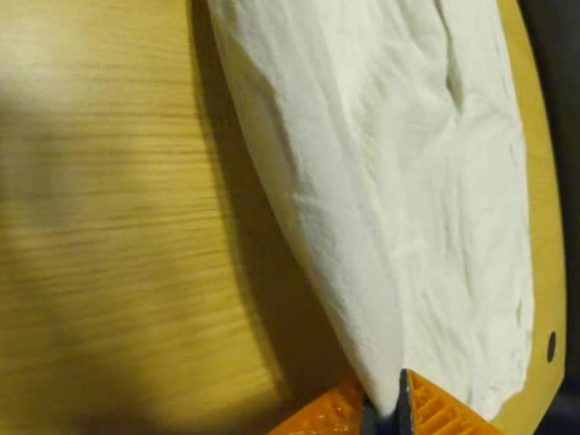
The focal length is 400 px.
Query: Between the trousers at (370, 79) and the table at (66, 164), which is at greater depth?
Result: trousers
Query: How much distance separates the camera from the surface at (271, 92) in cm?
Result: 10.7
Query: Given the surface at (448, 54) and the surface at (79, 119), return the one farther from the camera.
Result: surface at (448, 54)
Query: closer to camera: the surface at (579, 210) or the surface at (185, 176)?
Result: surface at (185, 176)
Query: Is the camera more than 7.2 cm away from the surface at (240, 300)?
Result: Yes.
Query: What's the distance to the surface at (226, 122) from the camera position in cm?
Result: 12.6
